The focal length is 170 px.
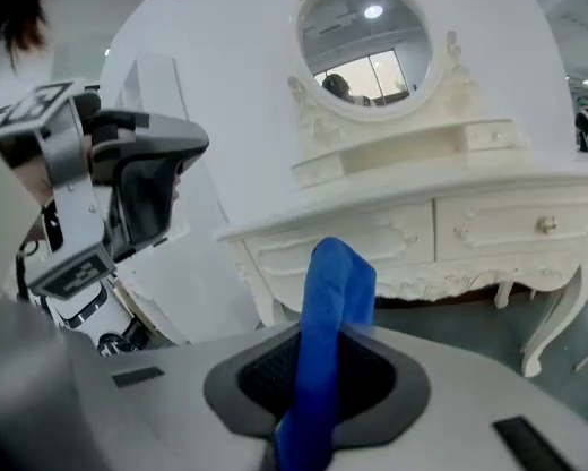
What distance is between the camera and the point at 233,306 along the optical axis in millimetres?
1021

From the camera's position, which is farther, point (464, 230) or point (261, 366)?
point (464, 230)

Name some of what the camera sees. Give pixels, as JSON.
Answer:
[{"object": "oval mirror", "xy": [364, 43]}]

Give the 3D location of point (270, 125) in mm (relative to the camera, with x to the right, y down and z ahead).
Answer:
(-111, -477, 674)

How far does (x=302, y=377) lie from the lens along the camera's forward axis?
8.1 cm

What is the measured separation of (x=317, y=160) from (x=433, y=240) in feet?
1.324

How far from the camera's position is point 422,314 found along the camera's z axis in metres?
0.695

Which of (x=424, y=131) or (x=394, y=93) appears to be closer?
(x=424, y=131)

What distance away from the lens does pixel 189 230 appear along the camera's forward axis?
2.858 feet

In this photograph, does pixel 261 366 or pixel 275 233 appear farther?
pixel 275 233

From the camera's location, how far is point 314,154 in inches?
19.83

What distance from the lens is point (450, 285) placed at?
225 mm

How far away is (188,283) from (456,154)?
48.20 inches

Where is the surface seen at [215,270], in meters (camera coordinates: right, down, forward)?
(-0.464, 0.200, 0.970)

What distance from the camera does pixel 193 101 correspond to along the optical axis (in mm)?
786

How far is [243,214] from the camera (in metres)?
0.988

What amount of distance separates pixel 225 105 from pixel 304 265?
0.884m

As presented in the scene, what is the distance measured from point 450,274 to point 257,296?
47.1 cm
